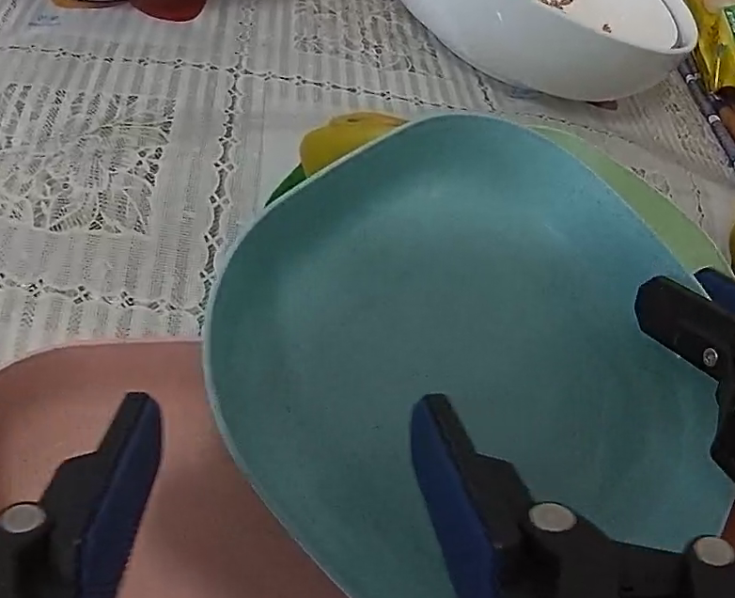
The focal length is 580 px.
Is the point at (117, 307) farther from the camera than the point at (540, 123)?
Answer:
nope
Estimate the distance from the camera to the point at (636, 152).
Answer:
The camera is 281 millimeters from the point at (636, 152).
Q: distance between the point at (117, 307) and the point at (357, 219)?
Answer:
Somewhere around 81 millimeters.
Estimate how far from the lens the point at (408, 317) is.
Answer:
I'd say 150 millimeters.
